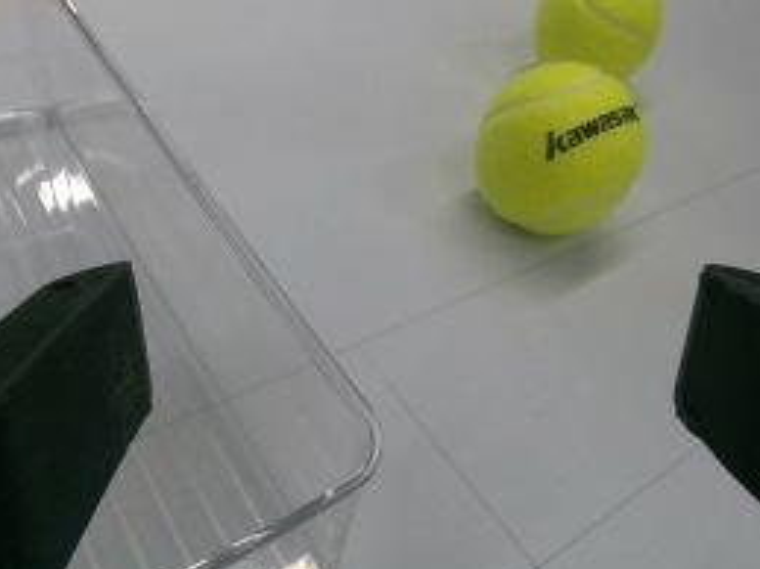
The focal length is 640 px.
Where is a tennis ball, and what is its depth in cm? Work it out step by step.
Position in the image: (561, 139)
Edge pixels: (560, 63), (560, 233)
Apparent span = 233 - 63 = 170 px
Physical span ~ 6.3 cm
Depth = focal length * physical span / apparent span = 640 * 6.3 / 170 = 23.7 cm
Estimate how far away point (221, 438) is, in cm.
18.9
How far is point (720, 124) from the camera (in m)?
0.361
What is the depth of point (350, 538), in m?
0.176
